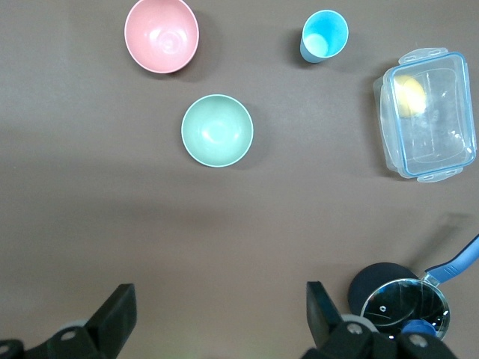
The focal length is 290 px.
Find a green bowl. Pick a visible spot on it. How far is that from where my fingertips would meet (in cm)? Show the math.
Where the fingertips would meet: pixel (222, 286), depth ≈ 16.4 cm
Green bowl: pixel (217, 126), depth ≈ 59.2 cm
Forward = object depth − fingertip depth = 59.2 − 16.4 = 42.8 cm
Right of the fingertips ≈ -3.8 cm
Down from the fingertips ≈ -17.0 cm
Total distance = √(forward² + right² + down²) = √(42.8² + (-3.8)² + (-17.0)²) = 46.2 cm
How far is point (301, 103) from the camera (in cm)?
58.7
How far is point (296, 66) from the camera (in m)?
0.57
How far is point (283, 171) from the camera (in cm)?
60.9
